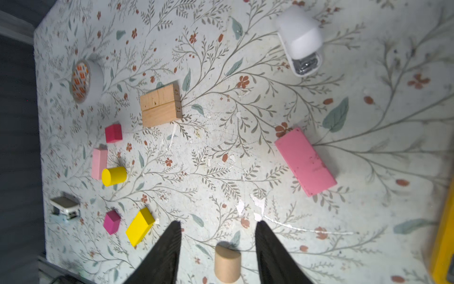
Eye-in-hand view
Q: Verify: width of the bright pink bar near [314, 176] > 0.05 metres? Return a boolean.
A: False
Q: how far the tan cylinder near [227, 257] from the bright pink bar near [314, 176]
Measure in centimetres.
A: My estimate is 14 centimetres.
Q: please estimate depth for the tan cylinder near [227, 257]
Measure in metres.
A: 0.20 metres.
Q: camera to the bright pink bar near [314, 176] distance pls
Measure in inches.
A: Estimated at 6 inches.
